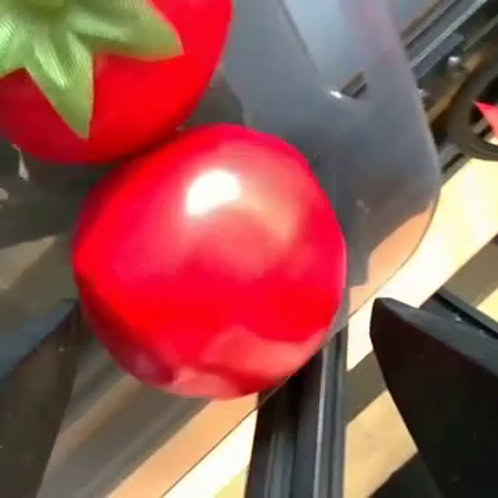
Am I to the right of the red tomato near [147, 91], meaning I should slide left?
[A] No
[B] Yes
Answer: [B]
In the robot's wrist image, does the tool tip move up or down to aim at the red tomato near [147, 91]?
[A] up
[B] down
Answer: [A]
